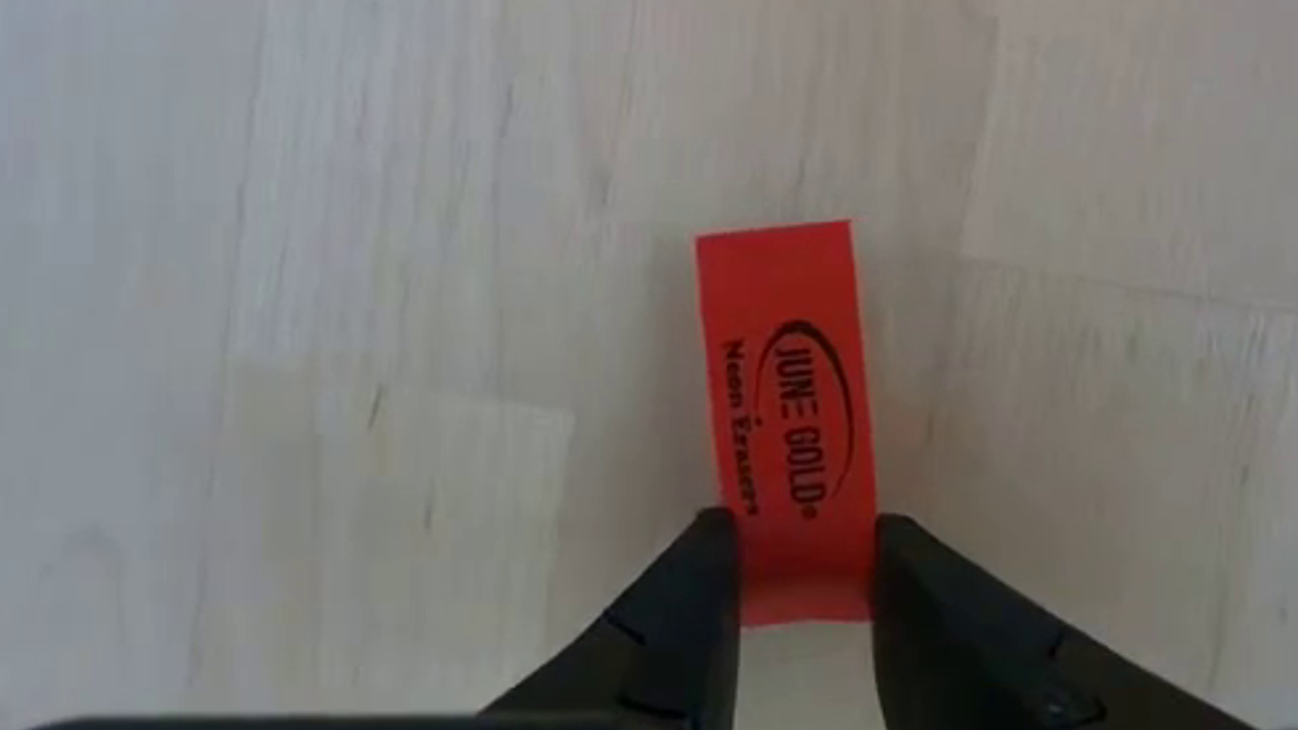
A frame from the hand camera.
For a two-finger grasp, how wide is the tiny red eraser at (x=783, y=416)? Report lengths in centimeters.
1.9cm
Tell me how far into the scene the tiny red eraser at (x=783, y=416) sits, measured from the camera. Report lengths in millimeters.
103mm
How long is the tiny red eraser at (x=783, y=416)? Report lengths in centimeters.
4.8cm
